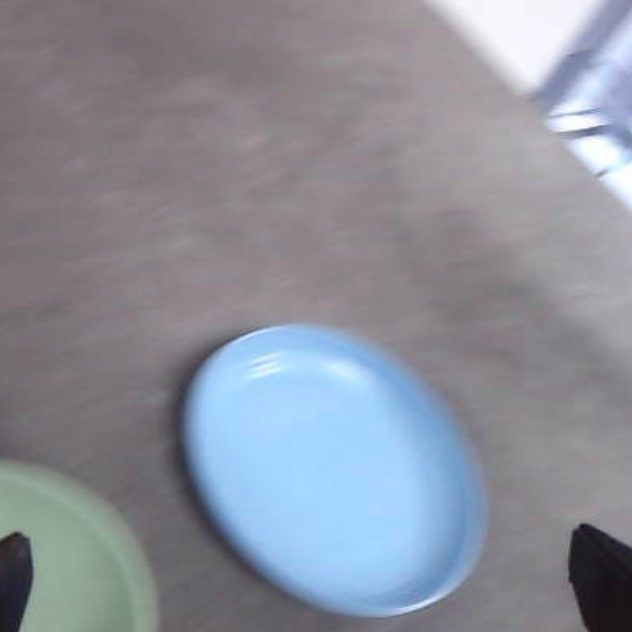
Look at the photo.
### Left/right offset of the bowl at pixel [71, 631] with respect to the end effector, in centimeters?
11.1 to the left

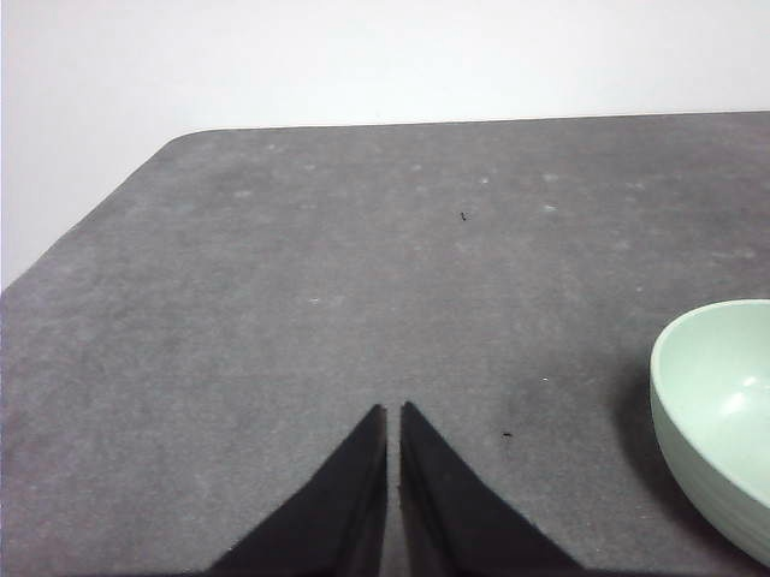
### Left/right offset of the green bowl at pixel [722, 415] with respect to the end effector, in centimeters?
15.9 to the right

